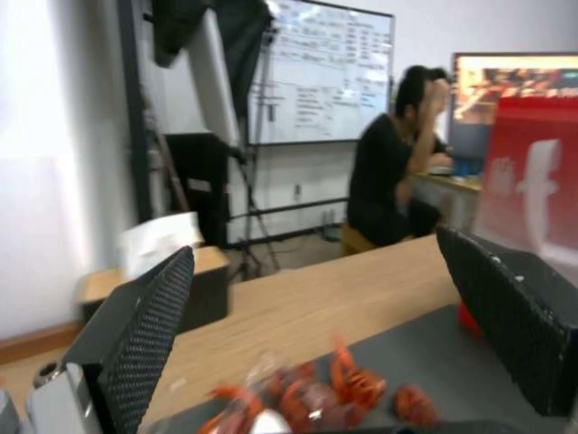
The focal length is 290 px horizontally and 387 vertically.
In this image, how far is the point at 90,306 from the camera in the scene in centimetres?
43.6

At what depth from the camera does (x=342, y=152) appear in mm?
3361

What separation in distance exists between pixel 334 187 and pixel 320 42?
1.204m

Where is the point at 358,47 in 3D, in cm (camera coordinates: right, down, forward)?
(69.3, -131.7, 292.0)

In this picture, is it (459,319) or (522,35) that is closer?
(459,319)

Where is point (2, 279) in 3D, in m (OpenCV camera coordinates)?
(-0.475, 0.071, 0.478)

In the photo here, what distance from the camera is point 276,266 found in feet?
8.410

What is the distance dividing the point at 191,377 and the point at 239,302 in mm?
185

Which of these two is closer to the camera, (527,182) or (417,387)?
(527,182)

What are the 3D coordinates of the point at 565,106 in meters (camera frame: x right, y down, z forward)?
(0.261, -0.082, 0.275)

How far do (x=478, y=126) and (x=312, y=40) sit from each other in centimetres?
171.7

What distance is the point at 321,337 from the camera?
1.724ft

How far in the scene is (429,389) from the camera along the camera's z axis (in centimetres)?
41.8

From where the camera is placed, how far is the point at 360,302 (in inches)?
24.15

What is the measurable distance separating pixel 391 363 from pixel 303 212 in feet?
9.120

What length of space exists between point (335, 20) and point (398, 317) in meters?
2.694

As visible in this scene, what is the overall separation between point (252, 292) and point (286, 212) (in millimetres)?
2488

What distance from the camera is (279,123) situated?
2.660 m

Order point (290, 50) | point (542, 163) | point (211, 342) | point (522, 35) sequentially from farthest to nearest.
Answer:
point (522, 35), point (290, 50), point (211, 342), point (542, 163)

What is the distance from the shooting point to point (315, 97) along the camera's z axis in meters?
2.805

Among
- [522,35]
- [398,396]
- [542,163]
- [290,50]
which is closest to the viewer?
[542,163]

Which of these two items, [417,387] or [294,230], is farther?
[294,230]

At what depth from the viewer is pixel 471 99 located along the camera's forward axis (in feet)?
4.454
